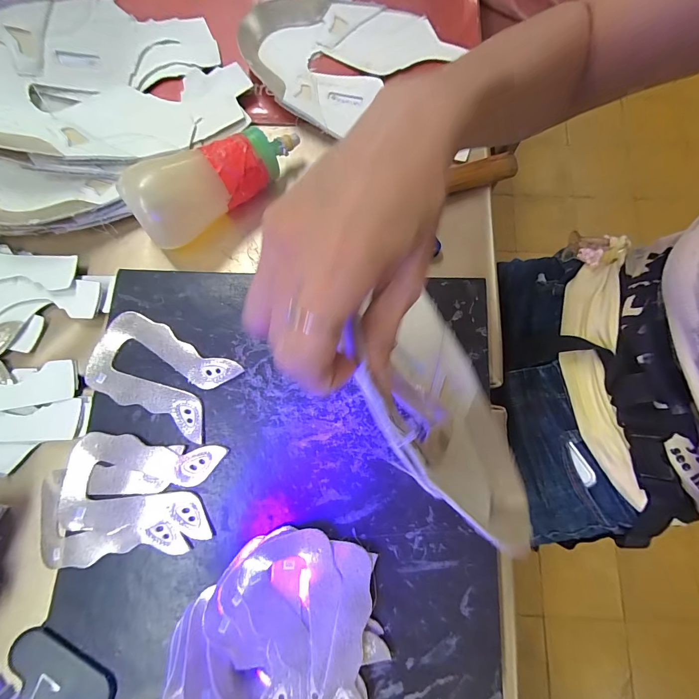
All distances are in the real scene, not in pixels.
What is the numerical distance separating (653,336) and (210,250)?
14.58 inches

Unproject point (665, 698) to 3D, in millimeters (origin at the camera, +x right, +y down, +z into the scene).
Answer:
(752, 832, 860)

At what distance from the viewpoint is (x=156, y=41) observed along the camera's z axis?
373 millimetres

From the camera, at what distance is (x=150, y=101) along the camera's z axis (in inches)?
13.76

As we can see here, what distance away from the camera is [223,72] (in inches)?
14.23

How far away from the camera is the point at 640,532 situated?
0.34 m

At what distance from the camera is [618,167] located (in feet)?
3.57

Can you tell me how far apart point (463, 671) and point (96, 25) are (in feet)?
2.05

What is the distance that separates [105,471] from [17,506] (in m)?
0.10

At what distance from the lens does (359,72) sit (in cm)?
36.9

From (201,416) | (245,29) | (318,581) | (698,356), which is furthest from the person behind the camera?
(245,29)

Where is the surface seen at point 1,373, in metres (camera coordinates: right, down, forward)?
(-0.289, 0.020, 0.300)

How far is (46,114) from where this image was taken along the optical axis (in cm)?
32.3

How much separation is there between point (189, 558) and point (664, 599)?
46.68 inches

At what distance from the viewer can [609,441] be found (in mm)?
321

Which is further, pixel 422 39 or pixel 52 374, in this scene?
pixel 422 39

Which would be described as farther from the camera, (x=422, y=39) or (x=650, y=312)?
(x=422, y=39)

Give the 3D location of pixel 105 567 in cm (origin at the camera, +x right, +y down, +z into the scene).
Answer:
(-16.9, 15.2, 25.1)

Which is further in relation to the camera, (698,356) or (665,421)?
(665,421)

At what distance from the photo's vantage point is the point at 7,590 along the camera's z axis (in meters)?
0.27

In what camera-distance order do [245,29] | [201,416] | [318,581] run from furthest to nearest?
[245,29] → [201,416] → [318,581]

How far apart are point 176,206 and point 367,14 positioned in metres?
0.30

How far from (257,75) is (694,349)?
1.373 feet
